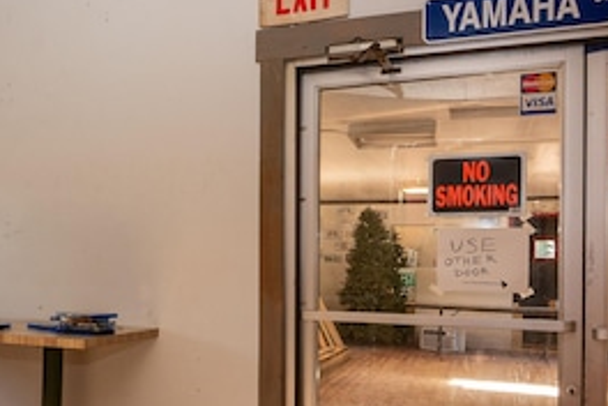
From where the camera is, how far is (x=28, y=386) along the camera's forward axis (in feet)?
10.4

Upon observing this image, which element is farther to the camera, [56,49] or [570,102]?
[56,49]

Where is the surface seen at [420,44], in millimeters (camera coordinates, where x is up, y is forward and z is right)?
(541, 2754, 377)

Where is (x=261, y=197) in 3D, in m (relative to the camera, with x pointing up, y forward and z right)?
(0.02, 2.86, -0.18)

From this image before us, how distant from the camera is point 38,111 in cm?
319

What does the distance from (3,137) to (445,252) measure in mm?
1993

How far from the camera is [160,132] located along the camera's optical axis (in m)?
3.02

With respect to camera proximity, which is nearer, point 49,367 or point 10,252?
point 49,367

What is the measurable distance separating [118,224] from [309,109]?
93 cm

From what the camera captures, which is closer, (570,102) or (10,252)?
(570,102)

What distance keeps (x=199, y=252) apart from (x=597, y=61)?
1522 millimetres

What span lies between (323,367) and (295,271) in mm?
407

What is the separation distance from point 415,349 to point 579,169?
805mm

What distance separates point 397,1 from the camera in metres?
2.81

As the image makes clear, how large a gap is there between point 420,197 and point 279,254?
1.77 ft

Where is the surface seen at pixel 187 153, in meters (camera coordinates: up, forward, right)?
(0.20, 2.98, -0.48)

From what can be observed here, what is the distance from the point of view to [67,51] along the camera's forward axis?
3.17 metres

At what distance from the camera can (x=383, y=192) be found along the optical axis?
2.84m

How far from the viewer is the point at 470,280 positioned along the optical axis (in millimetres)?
2740

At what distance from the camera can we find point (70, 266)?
311 cm

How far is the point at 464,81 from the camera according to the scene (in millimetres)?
2824
